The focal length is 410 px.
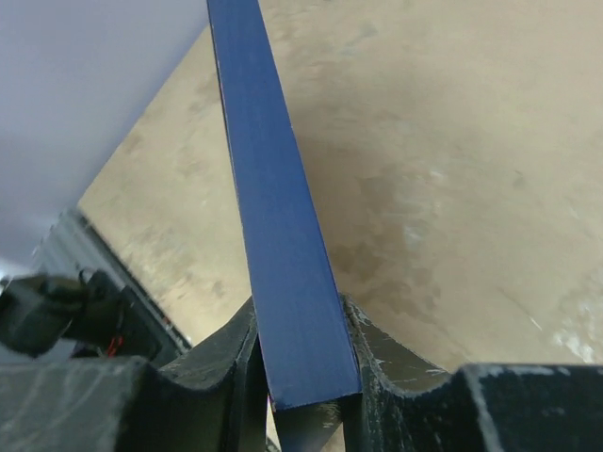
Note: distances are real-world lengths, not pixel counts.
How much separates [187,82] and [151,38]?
104 millimetres

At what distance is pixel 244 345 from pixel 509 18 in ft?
1.61

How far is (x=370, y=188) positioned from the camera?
443 mm

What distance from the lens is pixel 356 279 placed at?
41.0 centimetres

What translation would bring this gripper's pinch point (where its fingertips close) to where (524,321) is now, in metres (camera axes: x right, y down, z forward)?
(0.177, 0.049, 0.174)

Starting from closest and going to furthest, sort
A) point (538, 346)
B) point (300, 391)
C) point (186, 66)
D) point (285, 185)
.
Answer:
point (300, 391) → point (285, 185) → point (538, 346) → point (186, 66)

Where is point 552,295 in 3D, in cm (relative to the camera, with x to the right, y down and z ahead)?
(20.1, 5.5, 31.9)

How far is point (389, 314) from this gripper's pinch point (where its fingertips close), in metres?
0.25

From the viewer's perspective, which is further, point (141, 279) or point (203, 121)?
point (203, 121)

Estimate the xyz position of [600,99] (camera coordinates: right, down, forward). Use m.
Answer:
(0.269, -0.114, 0.358)

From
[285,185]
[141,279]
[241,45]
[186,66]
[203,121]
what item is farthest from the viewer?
[186,66]

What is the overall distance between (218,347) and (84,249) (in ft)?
2.22

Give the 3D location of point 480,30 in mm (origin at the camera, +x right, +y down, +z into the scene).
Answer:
(199, -218, 451)

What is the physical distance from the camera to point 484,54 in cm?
43.6

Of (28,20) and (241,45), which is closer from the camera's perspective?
(241,45)

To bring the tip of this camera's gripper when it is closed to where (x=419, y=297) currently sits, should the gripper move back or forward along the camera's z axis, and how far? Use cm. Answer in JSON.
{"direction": "forward", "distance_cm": 22.3}

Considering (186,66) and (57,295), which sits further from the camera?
(186,66)

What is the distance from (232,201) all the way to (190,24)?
0.41 metres

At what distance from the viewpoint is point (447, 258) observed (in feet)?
1.22

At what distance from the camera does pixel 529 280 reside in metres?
0.33

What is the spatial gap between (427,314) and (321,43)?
0.41 m

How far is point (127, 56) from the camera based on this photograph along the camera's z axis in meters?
0.70

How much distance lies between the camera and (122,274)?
0.60 meters

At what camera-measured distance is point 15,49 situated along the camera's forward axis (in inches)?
23.66

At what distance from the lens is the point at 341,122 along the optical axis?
500 mm

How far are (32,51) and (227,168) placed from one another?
0.35m

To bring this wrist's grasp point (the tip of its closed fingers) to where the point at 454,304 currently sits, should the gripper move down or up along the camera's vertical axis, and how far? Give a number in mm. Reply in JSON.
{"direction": "down", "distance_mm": 41}
